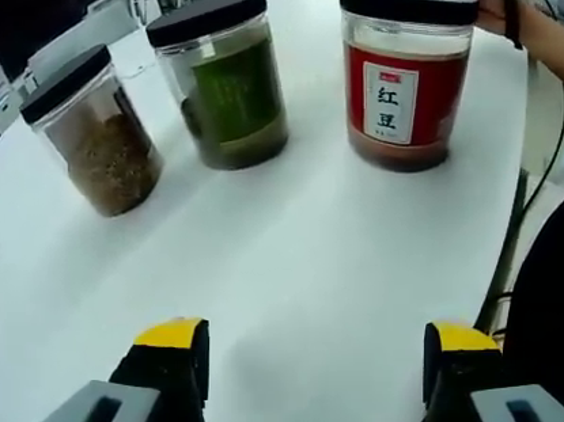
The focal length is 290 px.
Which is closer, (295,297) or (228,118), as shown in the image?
(295,297)

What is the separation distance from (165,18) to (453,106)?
19.6 cm

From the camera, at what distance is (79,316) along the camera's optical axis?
164mm

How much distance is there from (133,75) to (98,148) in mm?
369

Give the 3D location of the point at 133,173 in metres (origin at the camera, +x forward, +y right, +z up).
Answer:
(0.201, -0.116, 0.028)

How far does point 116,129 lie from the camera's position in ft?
0.58

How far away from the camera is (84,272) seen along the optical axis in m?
0.19

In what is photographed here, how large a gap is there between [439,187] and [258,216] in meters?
0.12

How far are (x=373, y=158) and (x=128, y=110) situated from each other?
0.606 feet

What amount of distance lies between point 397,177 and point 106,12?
4.018ft

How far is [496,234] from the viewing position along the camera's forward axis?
143 mm

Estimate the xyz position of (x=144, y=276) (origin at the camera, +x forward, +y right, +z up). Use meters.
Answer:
(0.176, -0.094, -0.045)

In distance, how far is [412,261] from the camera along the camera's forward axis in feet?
0.49

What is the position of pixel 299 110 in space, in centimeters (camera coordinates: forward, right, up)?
(25.7, 1.6, 9.4)

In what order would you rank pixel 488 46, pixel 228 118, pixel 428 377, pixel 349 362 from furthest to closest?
pixel 488 46
pixel 228 118
pixel 349 362
pixel 428 377

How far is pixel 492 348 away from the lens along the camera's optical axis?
0.07 m

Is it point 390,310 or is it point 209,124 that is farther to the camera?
point 209,124

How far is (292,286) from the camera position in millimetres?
155

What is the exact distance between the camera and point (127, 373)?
0.237ft

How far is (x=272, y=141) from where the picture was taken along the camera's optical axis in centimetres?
20.8

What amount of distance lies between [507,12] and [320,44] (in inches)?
11.17

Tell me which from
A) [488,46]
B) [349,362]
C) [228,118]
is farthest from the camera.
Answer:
[488,46]

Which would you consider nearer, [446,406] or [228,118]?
[446,406]
